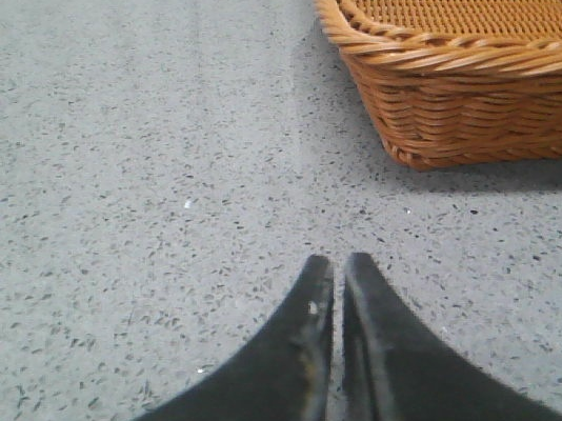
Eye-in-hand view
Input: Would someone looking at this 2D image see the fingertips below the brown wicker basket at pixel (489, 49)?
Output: yes
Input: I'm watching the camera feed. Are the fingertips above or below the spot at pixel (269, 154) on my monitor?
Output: below
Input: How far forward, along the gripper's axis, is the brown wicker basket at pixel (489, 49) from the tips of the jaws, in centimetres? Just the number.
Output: 7.5
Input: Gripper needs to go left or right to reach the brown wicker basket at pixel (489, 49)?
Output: right
